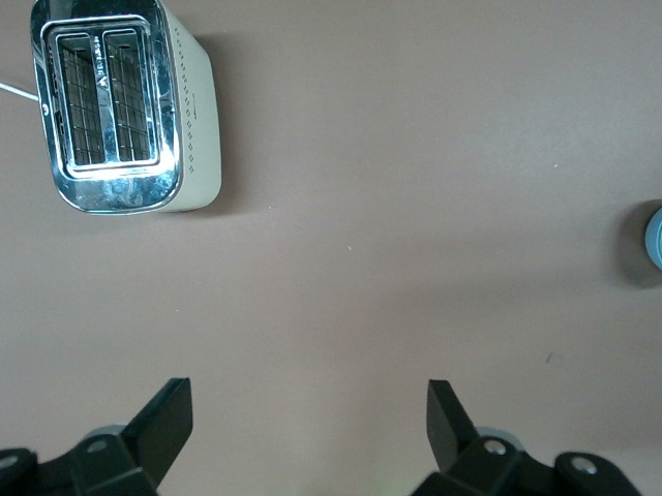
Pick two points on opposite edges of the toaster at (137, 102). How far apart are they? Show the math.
Actual size ≈ 20.8 cm
Opposite edges: (42, 112), (215, 94)
Size in pixels = √((215 - 42)² + (112 - 94)²) = 174 px
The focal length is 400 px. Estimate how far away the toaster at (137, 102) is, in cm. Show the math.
Depth = focal length × actual size / size in pixels = 400 × 20.8 / 174 = 47.8 cm
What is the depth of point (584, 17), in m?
0.583
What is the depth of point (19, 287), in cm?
64.5
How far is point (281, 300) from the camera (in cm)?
64.2
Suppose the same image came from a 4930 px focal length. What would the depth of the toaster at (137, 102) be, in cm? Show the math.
Depth = focal length × actual size / size in pixels = 4930 × 20.8 / 174 = 589.3 cm
